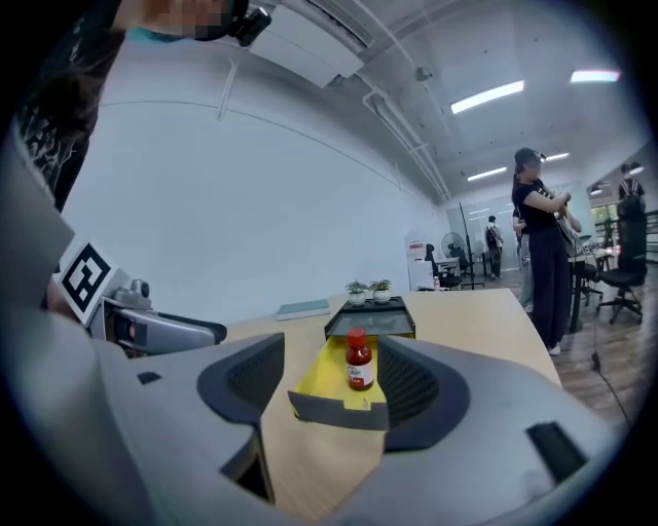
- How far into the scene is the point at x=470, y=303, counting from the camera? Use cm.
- About 47.9 cm
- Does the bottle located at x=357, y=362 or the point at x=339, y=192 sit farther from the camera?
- The point at x=339, y=192
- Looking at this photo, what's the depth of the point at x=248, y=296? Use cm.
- About 77.0 cm
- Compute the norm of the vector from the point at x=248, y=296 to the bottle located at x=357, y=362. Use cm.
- About 73.5 cm
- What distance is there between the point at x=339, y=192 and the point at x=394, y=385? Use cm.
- About 150.9 cm
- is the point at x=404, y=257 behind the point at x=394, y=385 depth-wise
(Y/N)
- Y
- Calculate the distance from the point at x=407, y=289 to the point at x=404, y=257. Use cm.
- About 47.3 cm
